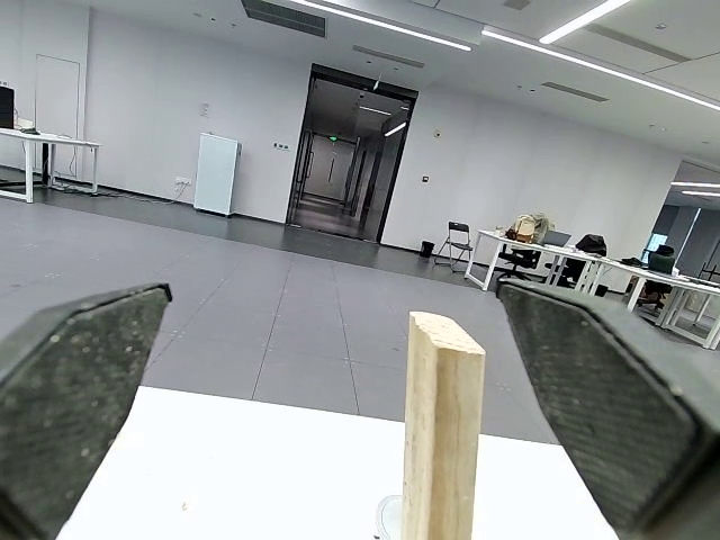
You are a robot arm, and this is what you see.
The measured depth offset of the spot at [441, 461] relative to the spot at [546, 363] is 49 millimeters.
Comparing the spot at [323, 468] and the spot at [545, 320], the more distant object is the spot at [323, 468].
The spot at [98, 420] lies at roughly 66 millimeters from the camera.
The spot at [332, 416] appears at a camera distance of 420 millimeters.
